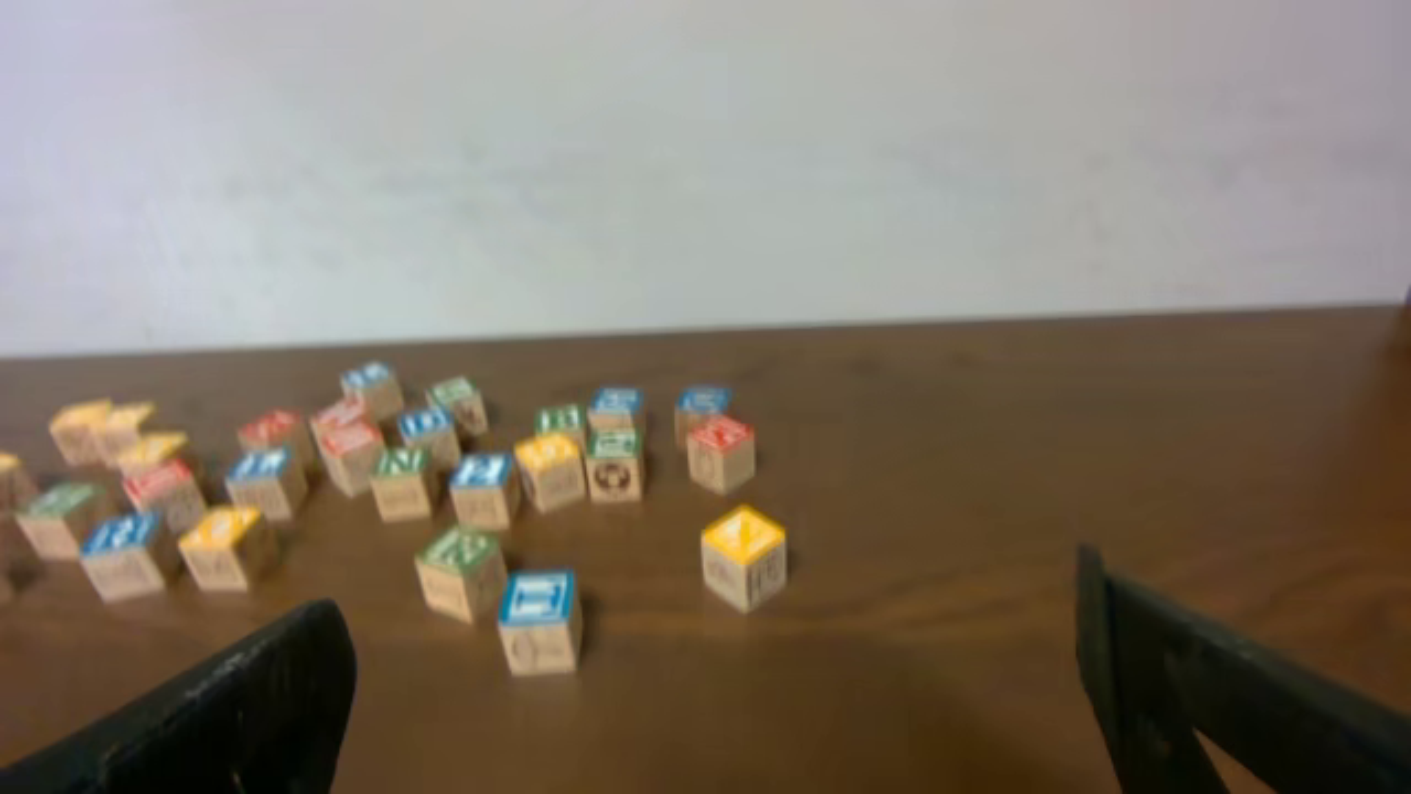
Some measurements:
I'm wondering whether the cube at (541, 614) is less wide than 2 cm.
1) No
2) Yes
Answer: 1) No
